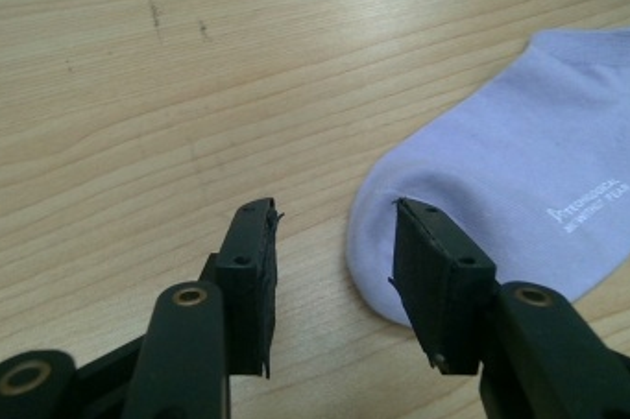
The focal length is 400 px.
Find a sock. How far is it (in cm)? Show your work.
Position in the image: (547, 163)
Edges: (473, 96), (612, 269)
Size in the image = √((612 − 473)² + (269 − 96)²) = 222 px
Real size ≈ 8.4 cm
Depth = focal length × real size ÷ size in the image = 400 × 8.4 ÷ 222 = 15.1 cm
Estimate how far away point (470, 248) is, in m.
0.07
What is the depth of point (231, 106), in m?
0.17
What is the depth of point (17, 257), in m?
0.14
